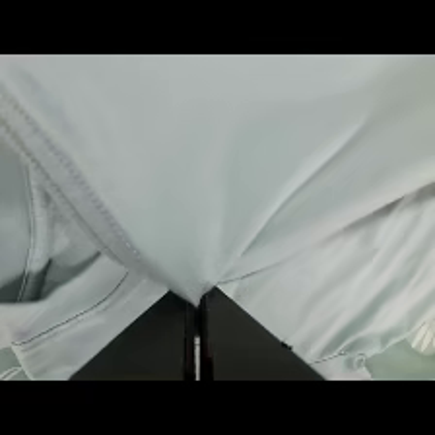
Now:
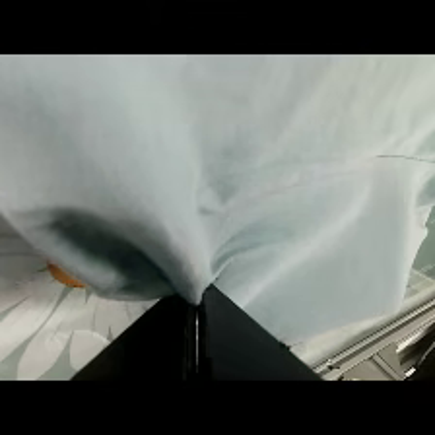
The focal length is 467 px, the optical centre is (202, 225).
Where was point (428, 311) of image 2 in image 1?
out of view
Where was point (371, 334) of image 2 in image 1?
out of view
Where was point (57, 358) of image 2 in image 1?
out of view
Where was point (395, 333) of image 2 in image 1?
out of view
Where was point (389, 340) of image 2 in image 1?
out of view
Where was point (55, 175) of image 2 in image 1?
out of view
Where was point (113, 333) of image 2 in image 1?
out of view
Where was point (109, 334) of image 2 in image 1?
out of view
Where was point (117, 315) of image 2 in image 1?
out of view
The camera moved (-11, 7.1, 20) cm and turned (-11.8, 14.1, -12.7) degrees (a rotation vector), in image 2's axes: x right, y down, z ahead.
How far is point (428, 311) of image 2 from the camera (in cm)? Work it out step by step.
Match in image 1: out of view, so can't triangulate
Estimated depth ≈ 46.7 cm
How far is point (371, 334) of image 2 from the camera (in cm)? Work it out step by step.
Match in image 1: out of view, so can't triangulate
Estimated depth ≈ 40.8 cm
